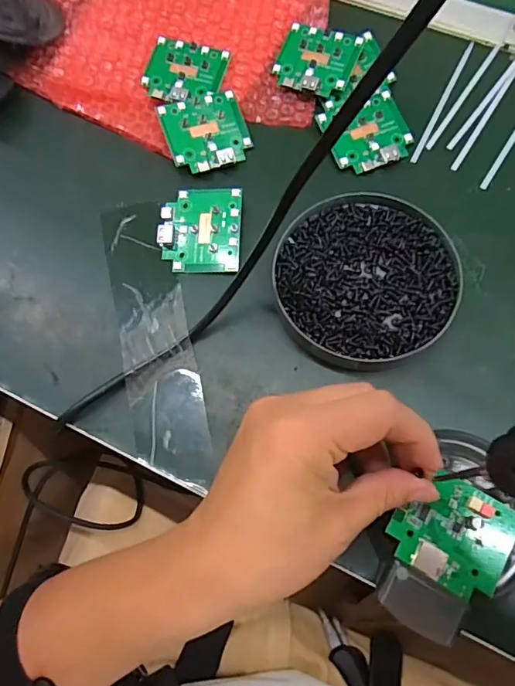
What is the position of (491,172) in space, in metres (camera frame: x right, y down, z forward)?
(0.165, -0.121, 0.350)

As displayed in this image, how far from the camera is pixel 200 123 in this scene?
0.355 meters

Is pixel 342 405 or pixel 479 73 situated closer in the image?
pixel 342 405

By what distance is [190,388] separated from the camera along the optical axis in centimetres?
30.5

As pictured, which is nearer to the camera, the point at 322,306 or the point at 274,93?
the point at 322,306

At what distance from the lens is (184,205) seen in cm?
34.0

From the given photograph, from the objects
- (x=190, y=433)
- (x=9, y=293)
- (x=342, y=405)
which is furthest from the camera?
(x=9, y=293)

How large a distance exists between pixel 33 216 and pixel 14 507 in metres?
0.259

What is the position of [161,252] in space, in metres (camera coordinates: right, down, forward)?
(-0.065, -0.062, 0.336)

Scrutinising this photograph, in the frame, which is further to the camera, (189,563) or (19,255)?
(19,255)

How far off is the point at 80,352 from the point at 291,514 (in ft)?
0.589

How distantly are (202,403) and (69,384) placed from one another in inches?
3.35

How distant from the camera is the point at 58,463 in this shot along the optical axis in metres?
0.483

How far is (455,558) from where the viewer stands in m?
0.256

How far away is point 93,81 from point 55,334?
19.4 cm

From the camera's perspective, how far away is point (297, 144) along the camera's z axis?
0.358 meters

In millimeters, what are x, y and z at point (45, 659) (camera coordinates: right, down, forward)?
(-100, 150, 234)

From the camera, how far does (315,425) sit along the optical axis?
0.691ft

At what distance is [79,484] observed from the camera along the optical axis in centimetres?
50.4

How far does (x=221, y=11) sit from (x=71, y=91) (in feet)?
0.440

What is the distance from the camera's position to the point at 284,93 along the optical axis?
375mm

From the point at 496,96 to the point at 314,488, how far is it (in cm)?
33.3

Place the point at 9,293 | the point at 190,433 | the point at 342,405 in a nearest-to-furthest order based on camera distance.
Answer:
the point at 342,405, the point at 190,433, the point at 9,293
